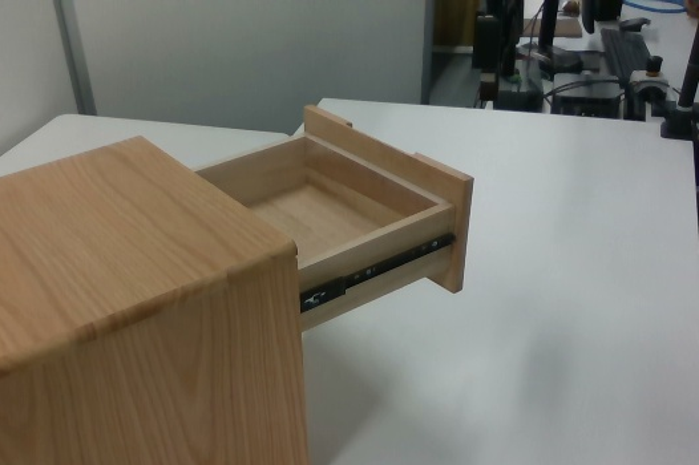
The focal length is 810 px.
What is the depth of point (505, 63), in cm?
104.8
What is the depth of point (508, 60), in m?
1.045
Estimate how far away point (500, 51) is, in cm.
95.7
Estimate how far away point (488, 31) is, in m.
0.926
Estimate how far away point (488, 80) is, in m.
0.972
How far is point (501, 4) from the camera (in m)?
0.935
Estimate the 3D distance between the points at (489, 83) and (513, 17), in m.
0.078
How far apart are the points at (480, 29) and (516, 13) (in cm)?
8.0
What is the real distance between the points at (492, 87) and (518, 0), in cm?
13.3
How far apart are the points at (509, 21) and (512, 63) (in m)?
0.096
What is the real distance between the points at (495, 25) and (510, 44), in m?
0.126
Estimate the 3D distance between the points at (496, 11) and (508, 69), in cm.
12.6
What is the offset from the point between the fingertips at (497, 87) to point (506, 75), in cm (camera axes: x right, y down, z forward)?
2.0, -2.4, 3.0
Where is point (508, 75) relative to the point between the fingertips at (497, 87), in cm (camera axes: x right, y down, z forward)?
2.2, -2.4, 2.9
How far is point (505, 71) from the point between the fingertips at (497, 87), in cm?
4.4
